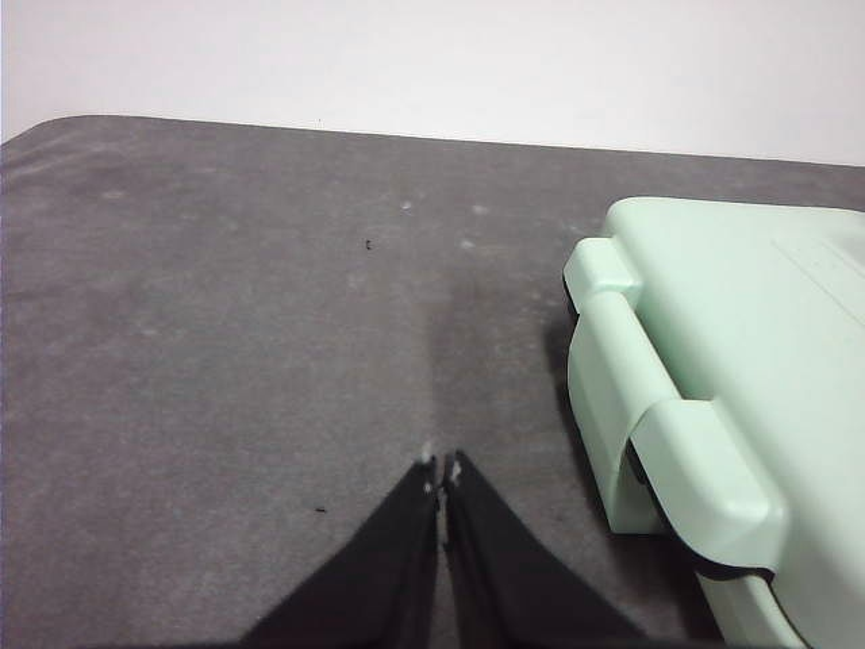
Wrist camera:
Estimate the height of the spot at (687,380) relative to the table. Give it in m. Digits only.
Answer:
0.071
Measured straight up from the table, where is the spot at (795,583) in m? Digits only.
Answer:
0.064
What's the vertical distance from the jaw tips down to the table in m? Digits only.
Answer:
0.116
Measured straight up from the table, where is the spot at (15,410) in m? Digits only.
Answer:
0.000
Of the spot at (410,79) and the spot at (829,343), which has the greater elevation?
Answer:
spot at (829,343)
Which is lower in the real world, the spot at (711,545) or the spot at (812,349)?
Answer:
spot at (711,545)
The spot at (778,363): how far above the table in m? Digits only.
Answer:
0.088
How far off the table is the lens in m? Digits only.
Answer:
0.209
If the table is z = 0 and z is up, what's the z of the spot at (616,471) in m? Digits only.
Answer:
0.036
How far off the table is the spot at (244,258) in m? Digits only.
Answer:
0.000
